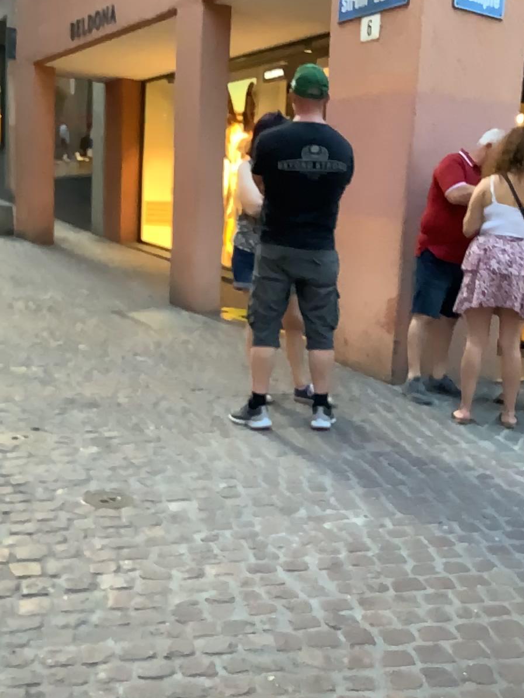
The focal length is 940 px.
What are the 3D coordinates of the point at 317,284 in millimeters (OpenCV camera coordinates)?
(279, -321, 4709)

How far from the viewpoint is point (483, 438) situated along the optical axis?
4.71 metres

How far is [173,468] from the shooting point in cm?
402

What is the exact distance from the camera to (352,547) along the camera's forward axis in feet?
10.6

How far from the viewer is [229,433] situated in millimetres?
4599

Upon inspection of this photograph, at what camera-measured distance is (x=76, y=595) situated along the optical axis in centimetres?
276

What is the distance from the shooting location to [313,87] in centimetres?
460

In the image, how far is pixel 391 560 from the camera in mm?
3120

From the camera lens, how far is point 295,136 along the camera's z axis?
15.0 ft

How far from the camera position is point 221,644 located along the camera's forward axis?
2511 mm

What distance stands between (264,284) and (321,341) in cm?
41

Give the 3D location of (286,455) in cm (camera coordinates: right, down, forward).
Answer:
(11, 49, 429)

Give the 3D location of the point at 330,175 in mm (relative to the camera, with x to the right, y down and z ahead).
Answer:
(329, -830, 4513)
